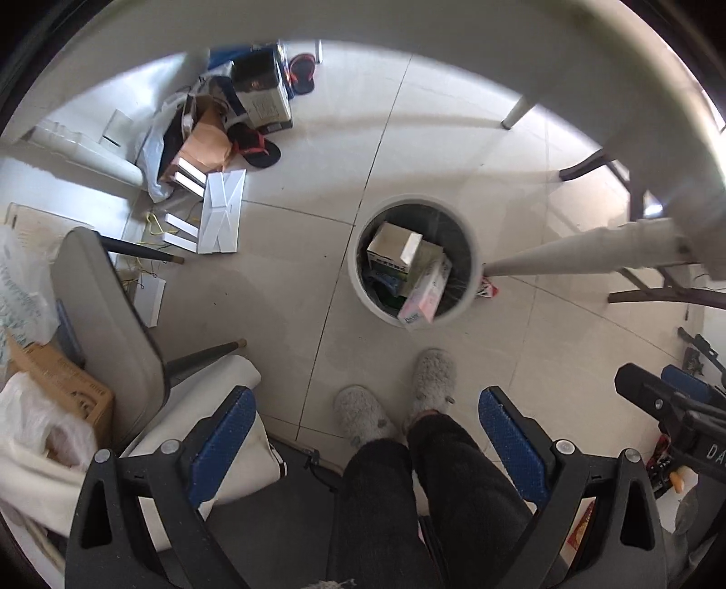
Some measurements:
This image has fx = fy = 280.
Of the two, point (210, 394) and point (576, 221), the farther is point (576, 221).
Comparing how far point (415, 340) and point (561, 272) are from the camera, the farther is point (415, 340).
Of the two, point (378, 232) and point (548, 124), the one nearest the camera is point (378, 232).
Point (134, 239) sits 672mm from the camera.
Straight-line distance, point (210, 394) to point (378, 232): 491mm.
